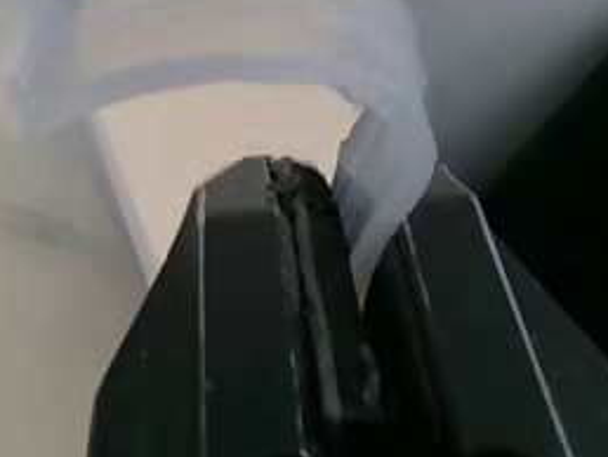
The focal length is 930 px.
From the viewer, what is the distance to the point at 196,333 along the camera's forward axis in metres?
0.063

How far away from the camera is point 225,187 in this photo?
76 millimetres

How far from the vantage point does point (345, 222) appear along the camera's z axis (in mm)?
74

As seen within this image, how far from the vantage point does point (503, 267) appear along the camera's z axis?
0.226 feet

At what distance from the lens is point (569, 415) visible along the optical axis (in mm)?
62

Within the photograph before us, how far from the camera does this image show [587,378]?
0.064 m

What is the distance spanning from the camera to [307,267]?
0.227ft

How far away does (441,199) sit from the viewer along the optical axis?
0.244ft

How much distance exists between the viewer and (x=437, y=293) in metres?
0.066
